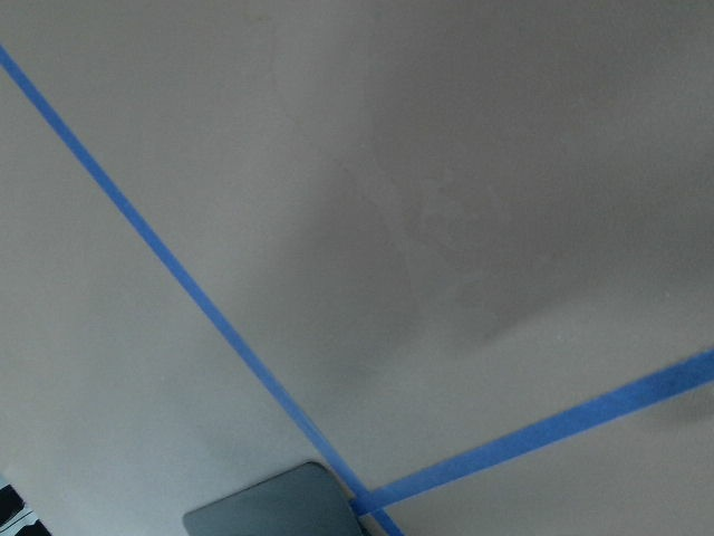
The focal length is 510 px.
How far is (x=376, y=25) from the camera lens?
0.173 metres

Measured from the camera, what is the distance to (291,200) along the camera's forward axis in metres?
0.217

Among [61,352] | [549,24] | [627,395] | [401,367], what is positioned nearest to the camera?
[549,24]

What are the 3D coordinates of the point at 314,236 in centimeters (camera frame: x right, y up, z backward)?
(-1.8, 1.3, -21.8)

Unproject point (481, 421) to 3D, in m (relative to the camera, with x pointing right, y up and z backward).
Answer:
(0.051, -0.064, -0.212)

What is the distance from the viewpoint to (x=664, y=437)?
0.587 feet

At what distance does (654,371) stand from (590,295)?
0.033 meters

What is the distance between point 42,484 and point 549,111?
1.702ft

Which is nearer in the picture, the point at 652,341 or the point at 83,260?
the point at 652,341

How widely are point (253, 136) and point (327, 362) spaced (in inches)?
4.20

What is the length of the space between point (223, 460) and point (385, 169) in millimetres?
217

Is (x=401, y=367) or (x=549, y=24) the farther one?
(x=401, y=367)

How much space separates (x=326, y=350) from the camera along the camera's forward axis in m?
0.239

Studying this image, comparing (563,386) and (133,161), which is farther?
(133,161)

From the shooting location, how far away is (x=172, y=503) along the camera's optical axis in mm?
362

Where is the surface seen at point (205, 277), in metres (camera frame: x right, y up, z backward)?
(-0.076, -0.006, -0.260)

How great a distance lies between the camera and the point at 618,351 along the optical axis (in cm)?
17.6

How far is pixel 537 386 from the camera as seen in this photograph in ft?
0.639

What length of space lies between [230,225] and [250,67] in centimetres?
7.1

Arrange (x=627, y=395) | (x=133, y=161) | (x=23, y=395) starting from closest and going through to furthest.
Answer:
(x=627, y=395) → (x=133, y=161) → (x=23, y=395)

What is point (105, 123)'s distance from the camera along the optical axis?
9.94 inches

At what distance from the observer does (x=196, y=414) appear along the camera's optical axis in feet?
1.012

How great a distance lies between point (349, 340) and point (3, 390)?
1.172 feet
